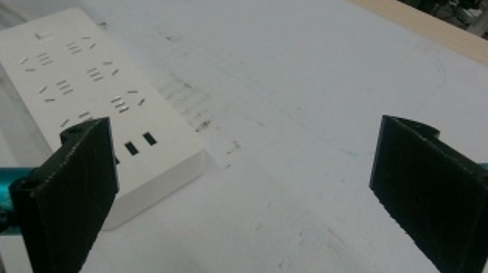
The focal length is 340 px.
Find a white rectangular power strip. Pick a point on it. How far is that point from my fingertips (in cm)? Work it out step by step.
Where the fingertips would meet: pixel (243, 174), depth ≈ 11.2 cm
White rectangular power strip: pixel (78, 81), depth ≈ 26.1 cm
Ahead = object depth − fingertip depth = 26.1 − 11.2 = 14.9 cm
Right of the fingertips ≈ -11.6 cm
Down from the fingertips ≈ -6.3 cm
Straight-line distance = √(ahead² + right² + down²) = √(14.9² + (-11.6)² + (-6.3)²) = 19.9 cm
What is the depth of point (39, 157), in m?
0.253
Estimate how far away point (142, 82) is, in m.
0.261
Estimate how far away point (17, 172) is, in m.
0.082
